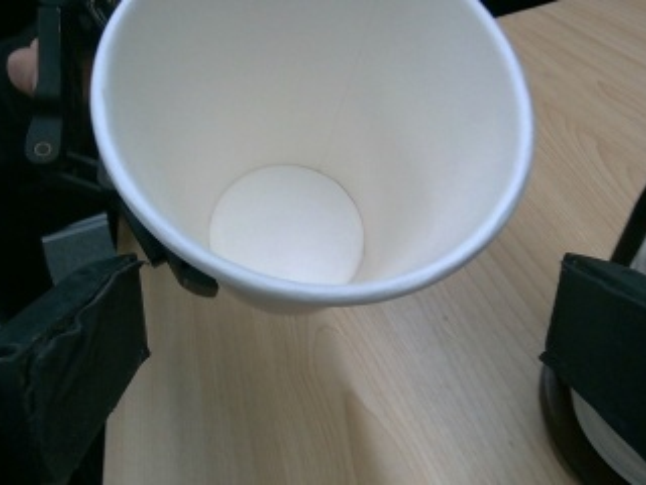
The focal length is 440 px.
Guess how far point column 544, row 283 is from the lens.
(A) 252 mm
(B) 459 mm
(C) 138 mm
A
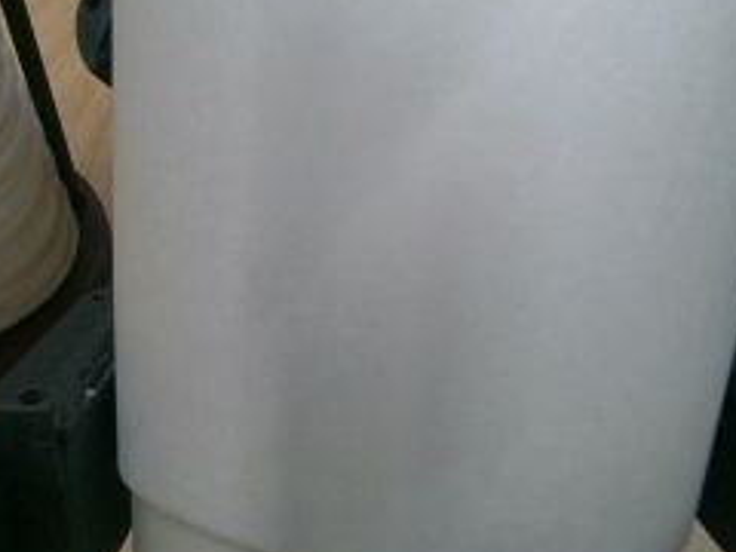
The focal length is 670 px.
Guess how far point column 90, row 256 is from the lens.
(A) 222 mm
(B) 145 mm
A
